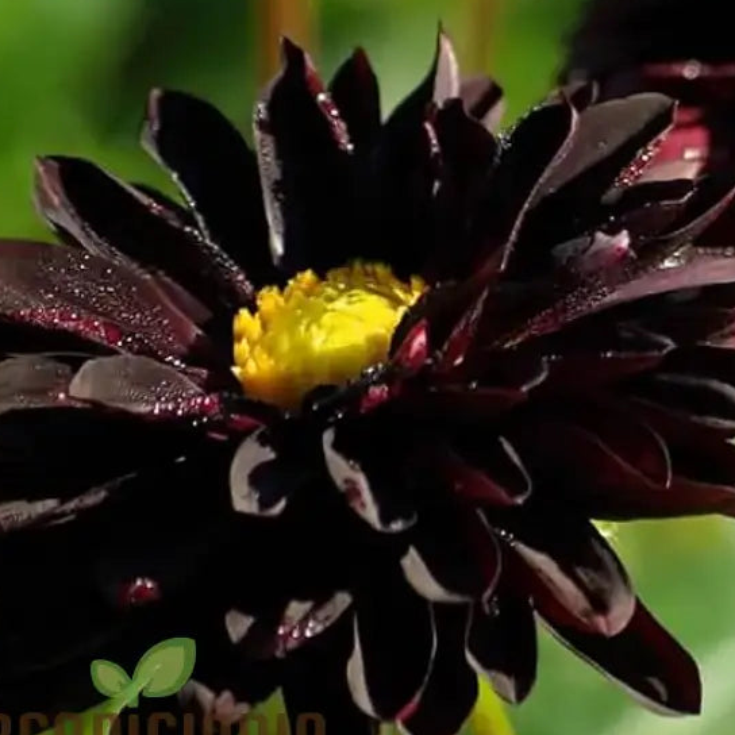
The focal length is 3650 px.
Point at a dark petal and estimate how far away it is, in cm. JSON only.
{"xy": [643, 287], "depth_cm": 36.2}
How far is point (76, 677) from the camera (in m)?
0.359
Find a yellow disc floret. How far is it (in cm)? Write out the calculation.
Pixel: (319, 330)
Endpoints: (237, 373), (419, 279)
Size in pixels = √((419 − 237)² + (373 − 279)²) = 205 px
True size ≈ 2.1 cm
Depth = focal length × true size ÷ size in pixels = 3650 × 2.1 ÷ 205 = 37.4 cm
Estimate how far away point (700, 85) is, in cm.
42.6
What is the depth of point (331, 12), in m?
0.747
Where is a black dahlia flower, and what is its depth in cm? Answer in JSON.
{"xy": [350, 419], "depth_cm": 36.2}
